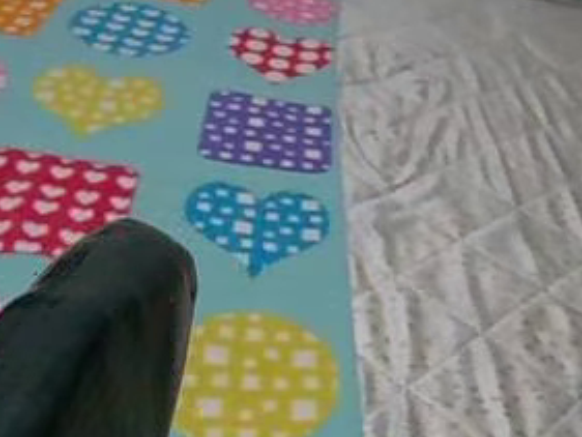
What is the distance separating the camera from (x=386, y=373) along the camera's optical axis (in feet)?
2.069

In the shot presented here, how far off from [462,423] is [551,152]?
44.9 cm

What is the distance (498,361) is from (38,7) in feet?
2.208

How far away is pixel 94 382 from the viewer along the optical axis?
0.236 feet

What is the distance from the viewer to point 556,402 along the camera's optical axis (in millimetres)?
627

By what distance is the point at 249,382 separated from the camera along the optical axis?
2.002 ft

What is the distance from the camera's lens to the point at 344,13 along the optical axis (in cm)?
115.8

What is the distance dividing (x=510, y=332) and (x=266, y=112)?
0.372m

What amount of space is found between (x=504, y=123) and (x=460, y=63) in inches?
5.90

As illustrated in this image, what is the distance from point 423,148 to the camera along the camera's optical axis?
35.75 inches

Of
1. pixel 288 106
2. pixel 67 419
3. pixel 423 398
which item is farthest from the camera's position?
pixel 288 106

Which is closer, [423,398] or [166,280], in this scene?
[166,280]

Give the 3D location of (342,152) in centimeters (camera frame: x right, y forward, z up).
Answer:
(5.6, 88.0, 6.9)

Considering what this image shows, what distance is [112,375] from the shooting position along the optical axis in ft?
0.250

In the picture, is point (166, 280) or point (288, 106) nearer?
point (166, 280)

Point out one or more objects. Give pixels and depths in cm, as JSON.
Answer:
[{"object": "blanket", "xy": [50, 162], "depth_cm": 78.8}]

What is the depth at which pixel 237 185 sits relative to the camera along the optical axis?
804mm

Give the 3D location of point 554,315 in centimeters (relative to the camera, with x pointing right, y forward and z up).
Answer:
(23.1, 71.1, -8.6)
